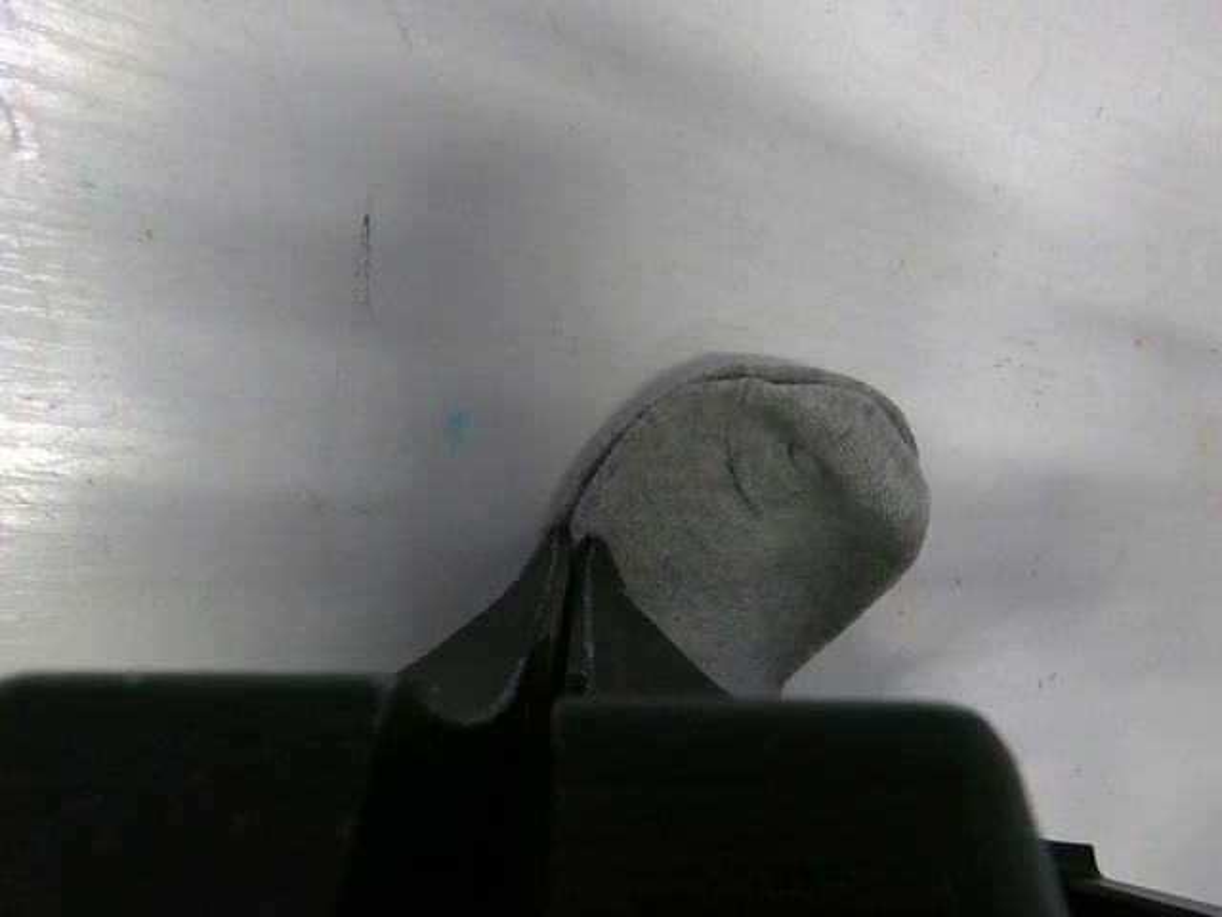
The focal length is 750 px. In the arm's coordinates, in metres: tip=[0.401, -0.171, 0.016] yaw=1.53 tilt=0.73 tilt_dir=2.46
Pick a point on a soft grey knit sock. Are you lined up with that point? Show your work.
Soft grey knit sock: pixel (757, 505)
Going straight down, the gripper lands at: (567, 542)
Gap right in the picture ~ 0.042 m
Gap up in the picture ~ 0.004 m
Picture right, in the arm's axes = (cos(yaw), sin(yaw)) = (cos(1.53), sin(1.53)) = (0.041, 0.999)
Picture up, in the arm's axes = (-sin(yaw), cos(yaw)) = (-0.999, 0.041)
Move = gap right * picture right + gap up * picture up = 0.042 * (0.041, 0.999) + 0.004 * (-0.999, 0.041) = (-0.002, 0.042) m
New position = tip + move = (0.401, -0.171) + (-0.002, 0.042) = (0.399, -0.129) m
Length of the move = sqrt((-0.002)**2 + 0.042**2) = 0.042 m
Lined up (within 0.02 m)? 0.042 >= 0.02, so no
